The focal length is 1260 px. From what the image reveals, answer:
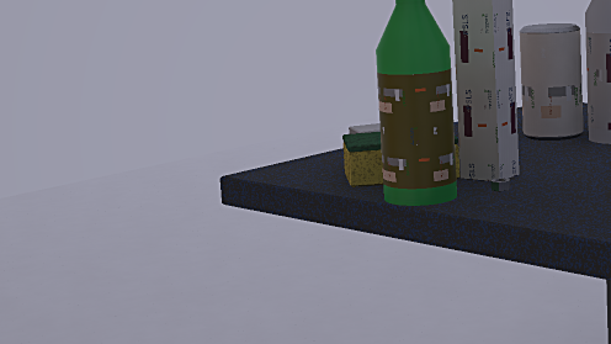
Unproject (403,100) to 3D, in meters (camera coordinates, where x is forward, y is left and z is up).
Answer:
(1.079, -0.084, 0.062)

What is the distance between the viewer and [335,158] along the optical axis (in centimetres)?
133.6

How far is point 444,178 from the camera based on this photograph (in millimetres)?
1096

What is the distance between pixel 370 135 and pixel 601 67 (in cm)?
26.6

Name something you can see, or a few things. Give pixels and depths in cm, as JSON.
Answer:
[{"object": "can", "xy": [551, 81], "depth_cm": 133.4}, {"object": "box", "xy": [485, 72], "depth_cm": 114.9}]

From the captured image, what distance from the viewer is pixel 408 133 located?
1.08 m

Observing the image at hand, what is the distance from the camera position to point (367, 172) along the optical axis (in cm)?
118.3

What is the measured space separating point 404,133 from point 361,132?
16.5 centimetres

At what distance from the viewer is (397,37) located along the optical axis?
42.37 inches

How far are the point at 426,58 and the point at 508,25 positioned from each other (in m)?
0.13

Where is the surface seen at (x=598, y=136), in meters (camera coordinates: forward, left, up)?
(1.319, -0.311, 0.038)

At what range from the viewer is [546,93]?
1338 millimetres

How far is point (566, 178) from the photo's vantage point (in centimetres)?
116.2

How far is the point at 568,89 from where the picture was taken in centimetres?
133.7
